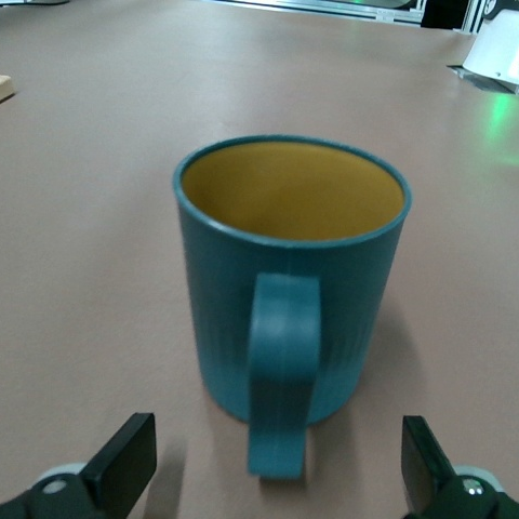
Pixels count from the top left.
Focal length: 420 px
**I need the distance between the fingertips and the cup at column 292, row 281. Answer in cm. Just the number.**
7.4

